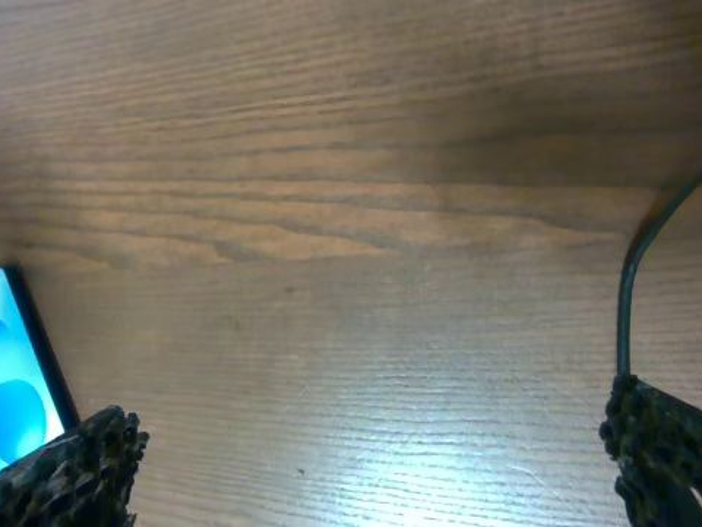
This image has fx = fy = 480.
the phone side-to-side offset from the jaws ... 21.9 centimeters left
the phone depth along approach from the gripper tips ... 16.9 centimeters
